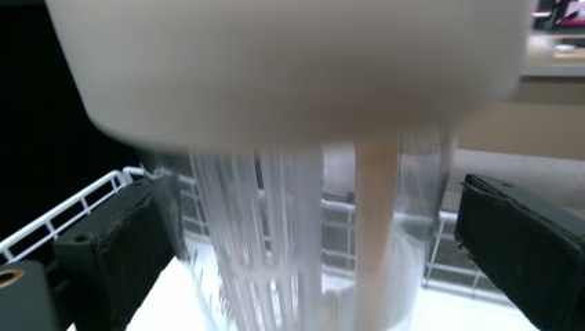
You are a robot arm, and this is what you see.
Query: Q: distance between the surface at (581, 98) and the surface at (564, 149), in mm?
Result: Best guess: 201 millimetres.
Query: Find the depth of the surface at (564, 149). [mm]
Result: I'd estimate 1180 millimetres.
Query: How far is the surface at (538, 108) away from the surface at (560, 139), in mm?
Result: It's about 156 millimetres.
